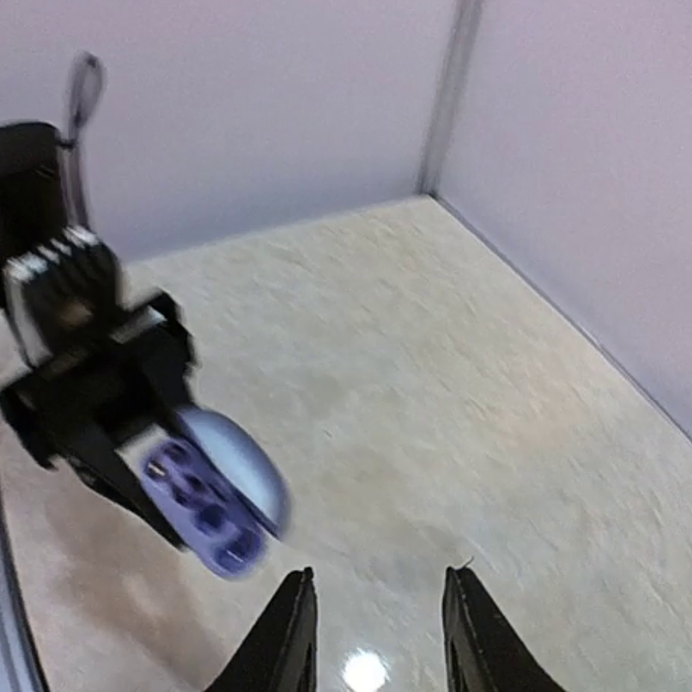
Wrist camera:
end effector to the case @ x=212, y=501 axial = 7.6cm.
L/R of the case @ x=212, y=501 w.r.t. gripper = Left.
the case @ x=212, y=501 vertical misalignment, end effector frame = Down by 5.1cm.
